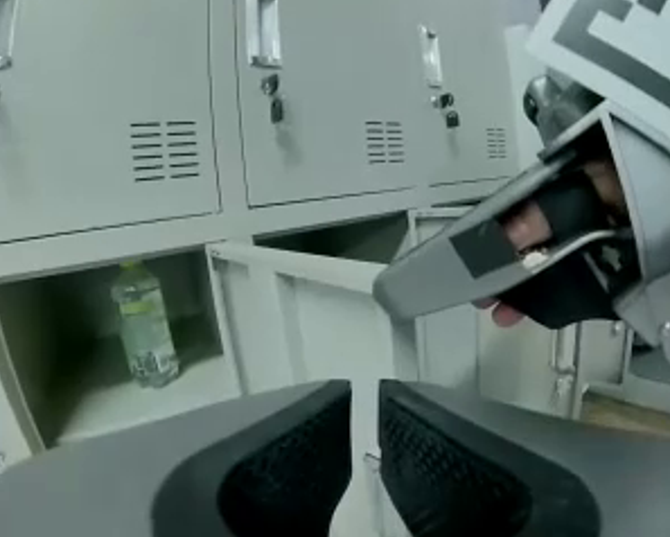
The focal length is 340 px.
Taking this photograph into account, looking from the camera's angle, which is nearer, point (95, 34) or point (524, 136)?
point (95, 34)

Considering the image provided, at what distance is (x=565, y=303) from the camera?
15.6 centimetres

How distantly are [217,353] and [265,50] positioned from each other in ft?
1.585

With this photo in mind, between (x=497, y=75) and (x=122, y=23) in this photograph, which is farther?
(x=497, y=75)

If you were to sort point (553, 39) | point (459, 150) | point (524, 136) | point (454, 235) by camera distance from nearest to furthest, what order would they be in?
1. point (553, 39)
2. point (454, 235)
3. point (459, 150)
4. point (524, 136)

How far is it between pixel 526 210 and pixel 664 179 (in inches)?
1.98

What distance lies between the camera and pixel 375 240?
0.637 metres

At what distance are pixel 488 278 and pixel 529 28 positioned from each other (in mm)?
804

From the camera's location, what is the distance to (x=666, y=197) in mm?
77

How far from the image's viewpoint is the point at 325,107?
41.8 cm

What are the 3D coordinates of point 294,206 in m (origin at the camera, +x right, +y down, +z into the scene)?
(-0.051, -0.076, 0.418)

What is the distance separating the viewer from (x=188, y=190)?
0.352 meters

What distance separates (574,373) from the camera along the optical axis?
17.47 inches

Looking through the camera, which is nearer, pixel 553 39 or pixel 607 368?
pixel 553 39

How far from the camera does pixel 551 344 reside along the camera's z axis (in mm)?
456

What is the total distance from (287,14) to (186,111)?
0.614 feet

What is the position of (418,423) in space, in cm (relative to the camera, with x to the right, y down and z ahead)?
(2.2, 4.3, 9.0)

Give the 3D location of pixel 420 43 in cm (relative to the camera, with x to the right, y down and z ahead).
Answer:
(13.9, -37.5, 48.4)

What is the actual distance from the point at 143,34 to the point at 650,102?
42.6 centimetres

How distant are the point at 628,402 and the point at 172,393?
1268 mm

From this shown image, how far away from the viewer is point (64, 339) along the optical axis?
624mm

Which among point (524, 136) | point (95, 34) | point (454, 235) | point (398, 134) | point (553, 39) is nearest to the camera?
point (553, 39)

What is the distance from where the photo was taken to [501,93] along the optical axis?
0.617 metres
